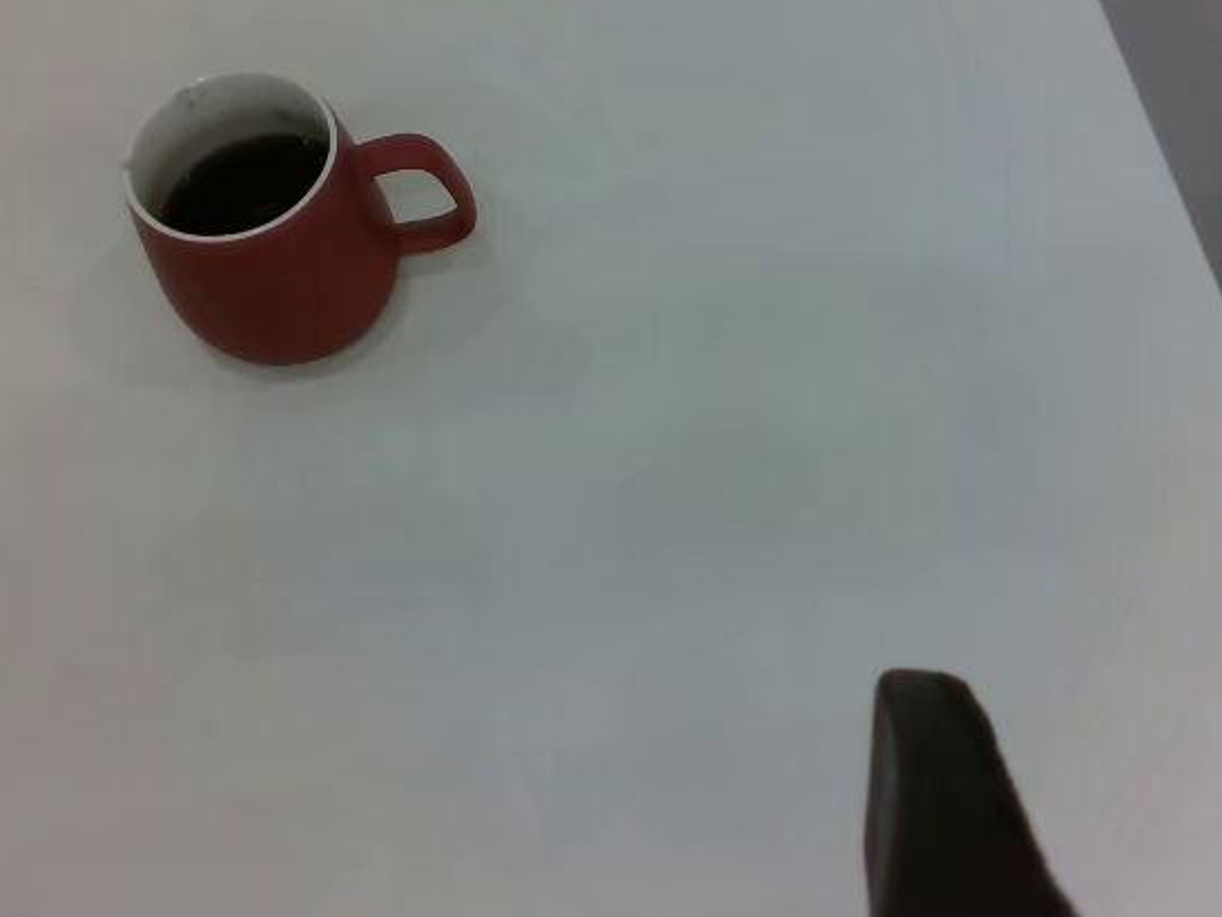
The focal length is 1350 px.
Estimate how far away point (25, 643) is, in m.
0.444
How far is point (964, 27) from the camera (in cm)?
55.8
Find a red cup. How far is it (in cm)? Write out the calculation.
Position in the image: (288, 291)
Edge pixels: (180, 91), (382, 308)
Span in the image = √((382 − 180)² + (308 − 91)²) = 296 px
Physical span ≈ 10.7 cm
Distance from the camera = focal length × physical span / span in the image = 1350 × 10.7 / 296 = 48.8 cm
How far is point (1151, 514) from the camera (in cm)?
45.2
